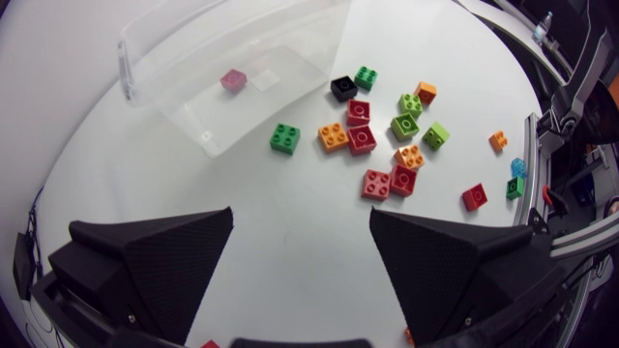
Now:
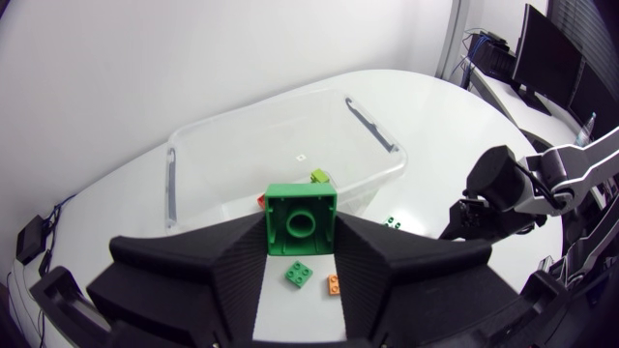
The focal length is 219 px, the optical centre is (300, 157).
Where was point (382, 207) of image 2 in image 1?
[351, 64]
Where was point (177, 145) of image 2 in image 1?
[126, 38]
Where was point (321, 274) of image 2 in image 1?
[309, 130]
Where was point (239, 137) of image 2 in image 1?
[189, 18]
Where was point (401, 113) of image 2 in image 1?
out of view
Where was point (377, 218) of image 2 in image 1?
[349, 73]
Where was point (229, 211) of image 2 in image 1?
[193, 107]
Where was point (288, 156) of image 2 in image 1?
[242, 32]
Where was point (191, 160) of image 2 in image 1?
[144, 56]
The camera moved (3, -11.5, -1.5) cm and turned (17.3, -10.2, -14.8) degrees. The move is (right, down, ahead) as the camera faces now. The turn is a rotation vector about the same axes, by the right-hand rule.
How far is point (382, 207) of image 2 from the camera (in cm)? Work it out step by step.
Same point in image 1: (351, 64)
Lens distortion: too large to triangulate
Depth ≈ 38.7 cm
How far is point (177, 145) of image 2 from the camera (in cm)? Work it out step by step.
Same point in image 1: (126, 38)
Lens distortion: too large to triangulate
Depth ≈ 28.0 cm
